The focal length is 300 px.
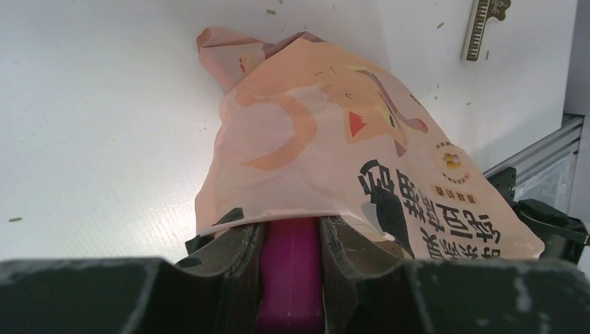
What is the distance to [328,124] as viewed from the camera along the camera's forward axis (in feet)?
0.535

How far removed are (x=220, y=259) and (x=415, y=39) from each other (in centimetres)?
37.1

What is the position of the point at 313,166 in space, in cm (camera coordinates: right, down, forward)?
(0.8, -0.1, 13.9)

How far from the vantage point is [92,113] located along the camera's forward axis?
0.794 ft

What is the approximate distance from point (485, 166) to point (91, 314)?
0.571 m

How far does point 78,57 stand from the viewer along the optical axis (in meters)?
0.228

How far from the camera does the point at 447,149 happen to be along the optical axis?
0.259 meters

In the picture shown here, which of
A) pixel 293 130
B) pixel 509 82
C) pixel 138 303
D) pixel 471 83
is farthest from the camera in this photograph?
pixel 509 82

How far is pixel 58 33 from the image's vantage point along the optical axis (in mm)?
219

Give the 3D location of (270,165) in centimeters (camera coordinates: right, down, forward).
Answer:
(-1.2, -0.1, 13.7)

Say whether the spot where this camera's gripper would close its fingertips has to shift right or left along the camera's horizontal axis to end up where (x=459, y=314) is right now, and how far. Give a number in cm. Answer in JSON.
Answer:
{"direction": "right", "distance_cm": 1.8}

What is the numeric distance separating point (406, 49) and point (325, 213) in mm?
315

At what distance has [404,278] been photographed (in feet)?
0.121

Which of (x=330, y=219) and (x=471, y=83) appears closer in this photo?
(x=330, y=219)

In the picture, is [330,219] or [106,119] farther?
[106,119]

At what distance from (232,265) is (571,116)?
767 millimetres

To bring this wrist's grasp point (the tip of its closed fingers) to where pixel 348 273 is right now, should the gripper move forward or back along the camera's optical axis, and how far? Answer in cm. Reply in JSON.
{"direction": "back", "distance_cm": 8.9}

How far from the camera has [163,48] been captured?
25.0 centimetres

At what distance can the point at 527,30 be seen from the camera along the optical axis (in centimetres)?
44.2

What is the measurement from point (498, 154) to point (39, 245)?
61.7cm

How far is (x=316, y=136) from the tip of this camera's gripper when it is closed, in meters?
0.036

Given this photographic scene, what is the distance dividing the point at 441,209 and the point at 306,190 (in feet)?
0.451

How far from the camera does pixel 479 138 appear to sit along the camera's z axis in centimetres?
46.6

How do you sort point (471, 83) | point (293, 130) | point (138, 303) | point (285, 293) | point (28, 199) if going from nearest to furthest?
point (138, 303), point (285, 293), point (293, 130), point (28, 199), point (471, 83)

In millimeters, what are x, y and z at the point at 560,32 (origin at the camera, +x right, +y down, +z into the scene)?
(423, -218, 476)

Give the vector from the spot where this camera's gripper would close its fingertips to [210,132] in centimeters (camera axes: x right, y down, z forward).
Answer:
(-8.1, -5.2, 13.8)

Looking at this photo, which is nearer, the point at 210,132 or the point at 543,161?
the point at 210,132
